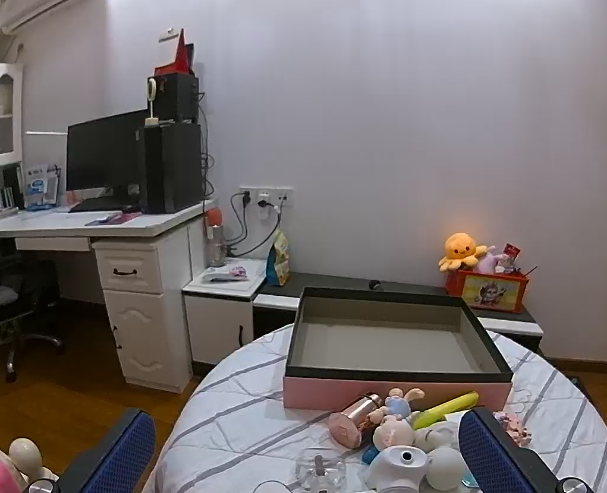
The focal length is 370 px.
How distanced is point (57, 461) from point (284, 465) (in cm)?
119.9

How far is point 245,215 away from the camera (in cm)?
167.1

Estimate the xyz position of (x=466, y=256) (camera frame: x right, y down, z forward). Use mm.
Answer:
(652, 23, 1369)

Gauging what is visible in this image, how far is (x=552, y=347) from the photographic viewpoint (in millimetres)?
1554

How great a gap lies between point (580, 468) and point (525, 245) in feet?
4.69

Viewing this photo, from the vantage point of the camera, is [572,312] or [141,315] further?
[572,312]

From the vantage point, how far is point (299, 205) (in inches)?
64.31

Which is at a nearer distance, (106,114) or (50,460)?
(50,460)

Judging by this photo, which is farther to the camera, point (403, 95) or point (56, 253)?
point (56, 253)

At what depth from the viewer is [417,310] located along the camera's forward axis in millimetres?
594

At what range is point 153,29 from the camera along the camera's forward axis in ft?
5.00

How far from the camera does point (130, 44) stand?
5.124 ft

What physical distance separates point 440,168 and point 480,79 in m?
0.46

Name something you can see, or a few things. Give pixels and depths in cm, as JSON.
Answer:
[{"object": "yellow-green marker", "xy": [444, 408], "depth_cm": 34.7}, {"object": "monitor", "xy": [105, 164], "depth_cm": 156.8}, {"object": "rose metal bottle", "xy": [355, 416], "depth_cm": 33.4}, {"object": "orange toy box", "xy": [488, 288], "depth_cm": 134.8}, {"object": "doll", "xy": [396, 425], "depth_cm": 30.4}]

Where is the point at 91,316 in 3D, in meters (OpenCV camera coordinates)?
(-1.326, 0.391, 1.991)

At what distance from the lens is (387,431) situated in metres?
0.30

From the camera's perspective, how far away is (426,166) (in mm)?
1490

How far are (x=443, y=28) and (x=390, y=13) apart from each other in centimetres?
23.7
